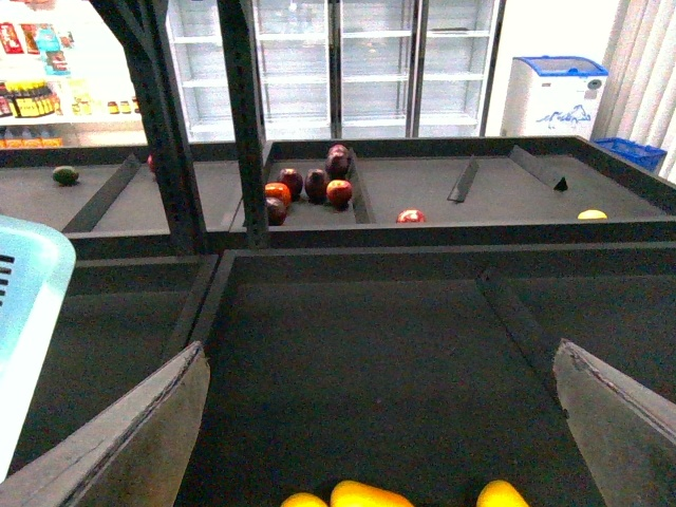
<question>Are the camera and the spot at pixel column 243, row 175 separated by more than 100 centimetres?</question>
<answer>No</answer>
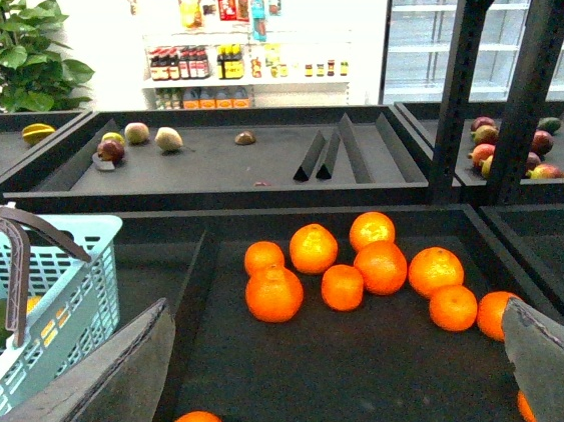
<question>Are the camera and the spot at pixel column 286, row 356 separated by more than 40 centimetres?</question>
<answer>Yes</answer>
